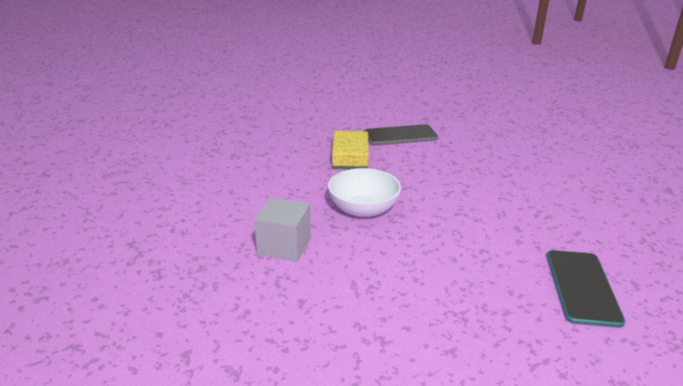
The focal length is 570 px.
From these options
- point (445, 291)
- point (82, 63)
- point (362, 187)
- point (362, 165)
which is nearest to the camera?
point (445, 291)

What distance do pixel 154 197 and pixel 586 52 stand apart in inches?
52.99

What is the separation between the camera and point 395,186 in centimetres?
92.6

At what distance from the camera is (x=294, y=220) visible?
0.783 meters

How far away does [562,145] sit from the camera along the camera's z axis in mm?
1138

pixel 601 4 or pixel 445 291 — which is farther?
pixel 601 4

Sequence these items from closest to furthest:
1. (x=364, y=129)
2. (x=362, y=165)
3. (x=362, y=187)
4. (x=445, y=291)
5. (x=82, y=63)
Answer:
1. (x=445, y=291)
2. (x=362, y=187)
3. (x=362, y=165)
4. (x=364, y=129)
5. (x=82, y=63)

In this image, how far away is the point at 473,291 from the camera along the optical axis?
75.0 centimetres

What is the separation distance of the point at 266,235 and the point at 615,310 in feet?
1.522

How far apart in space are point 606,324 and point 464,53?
1.136 metres

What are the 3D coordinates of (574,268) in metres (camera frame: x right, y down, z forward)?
(0.321, 0.104, 0.781)

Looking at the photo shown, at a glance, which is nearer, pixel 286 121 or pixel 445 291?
pixel 445 291

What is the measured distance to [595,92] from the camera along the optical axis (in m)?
1.400

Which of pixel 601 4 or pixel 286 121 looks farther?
pixel 601 4

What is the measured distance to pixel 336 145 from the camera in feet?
3.455

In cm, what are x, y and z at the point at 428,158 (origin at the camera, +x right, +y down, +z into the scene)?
(16.7, -6.5, 108.2)

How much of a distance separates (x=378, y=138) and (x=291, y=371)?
1.993 feet

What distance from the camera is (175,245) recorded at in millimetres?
834

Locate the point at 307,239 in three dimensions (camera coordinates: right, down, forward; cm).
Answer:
(-5.0, 6.8, 83.3)

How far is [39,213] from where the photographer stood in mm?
907

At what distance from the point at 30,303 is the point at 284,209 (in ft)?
1.142

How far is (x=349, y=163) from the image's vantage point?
3.396 feet

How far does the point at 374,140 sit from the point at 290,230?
411 mm
